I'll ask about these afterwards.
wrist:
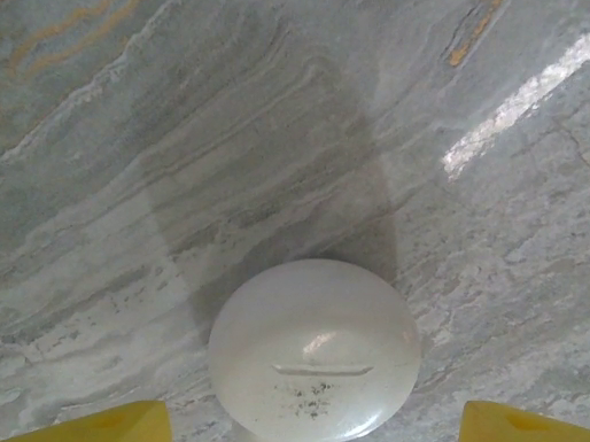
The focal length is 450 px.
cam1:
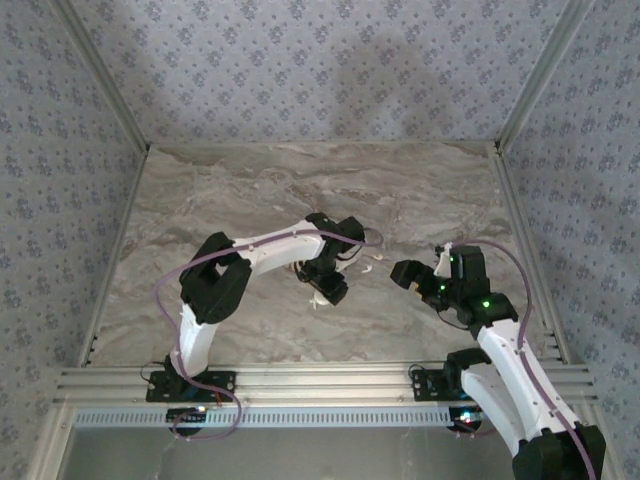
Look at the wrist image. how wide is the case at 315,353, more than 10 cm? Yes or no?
No
